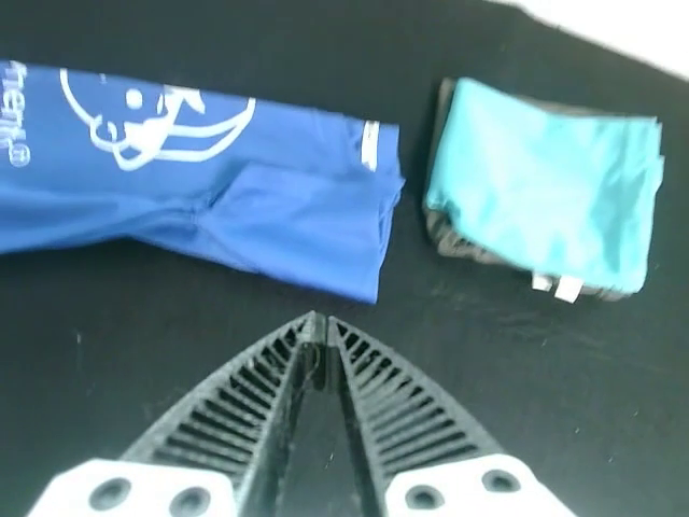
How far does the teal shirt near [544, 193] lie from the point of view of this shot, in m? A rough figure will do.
About 0.36 m.
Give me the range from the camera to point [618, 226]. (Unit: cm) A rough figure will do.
About 35 cm.
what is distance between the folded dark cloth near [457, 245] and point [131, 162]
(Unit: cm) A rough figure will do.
About 24 cm.
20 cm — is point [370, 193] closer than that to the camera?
No.
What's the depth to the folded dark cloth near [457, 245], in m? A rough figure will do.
About 0.36 m.
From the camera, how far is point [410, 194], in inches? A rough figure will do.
About 15 in.
